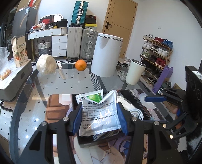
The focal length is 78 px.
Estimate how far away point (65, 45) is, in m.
1.355
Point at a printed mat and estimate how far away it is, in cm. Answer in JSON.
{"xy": [54, 111], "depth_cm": 19.8}
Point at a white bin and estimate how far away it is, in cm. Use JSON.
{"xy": [107, 54], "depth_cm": 35.0}
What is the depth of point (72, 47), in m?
1.414
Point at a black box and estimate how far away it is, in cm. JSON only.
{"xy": [132, 96], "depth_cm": 22.0}
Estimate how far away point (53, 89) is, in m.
0.270
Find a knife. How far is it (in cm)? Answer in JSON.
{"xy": [61, 72], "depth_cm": 37.8}
